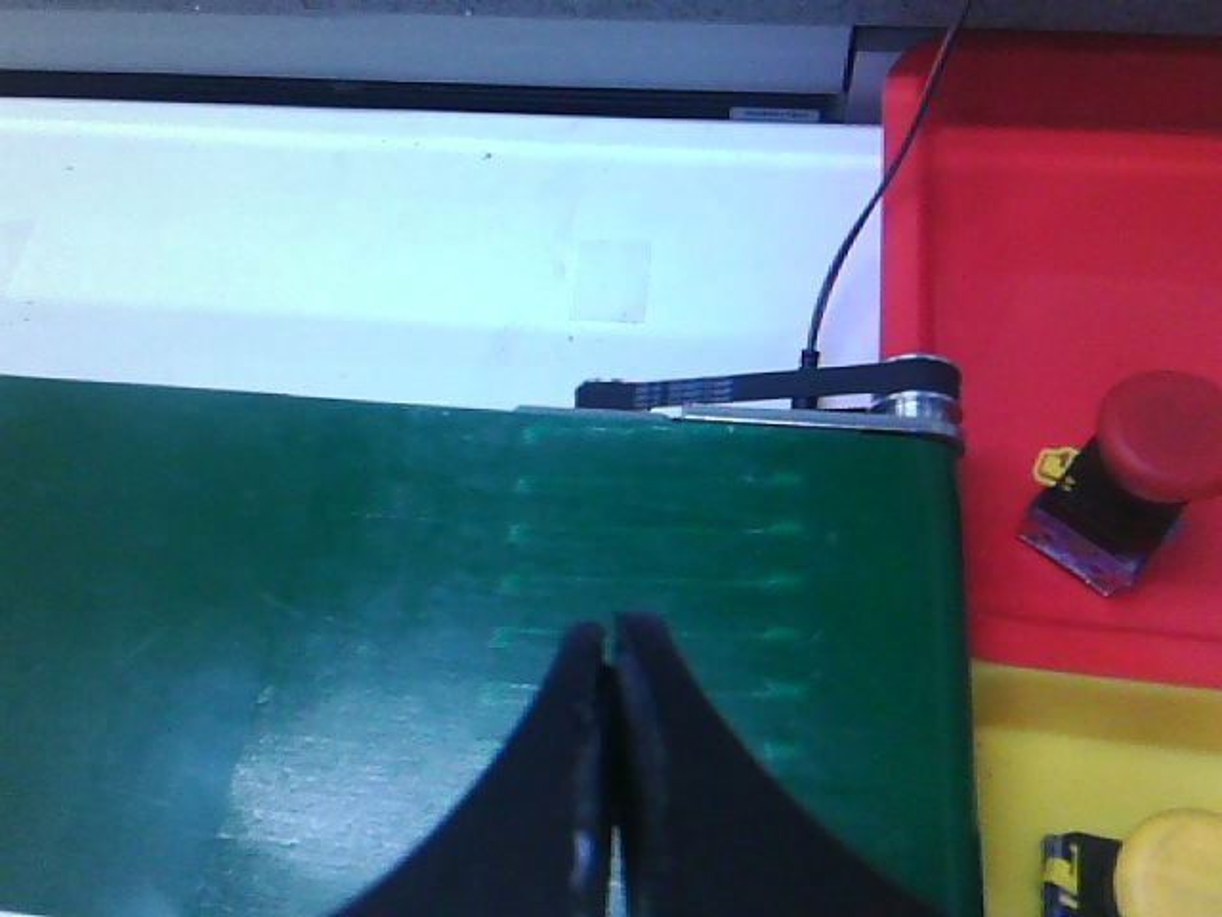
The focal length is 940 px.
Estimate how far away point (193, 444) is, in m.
0.282
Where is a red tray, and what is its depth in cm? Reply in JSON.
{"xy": [1054, 211], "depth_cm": 37.6}
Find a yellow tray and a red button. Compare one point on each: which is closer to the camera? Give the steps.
Yellow tray: pixel (1079, 753), depth: about 28.6 cm
Red button: pixel (1159, 419), depth: about 25.0 cm
Comparison: 25.0 < 28.6
Closer: red button
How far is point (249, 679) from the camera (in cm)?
25.0
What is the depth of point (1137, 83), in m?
0.370
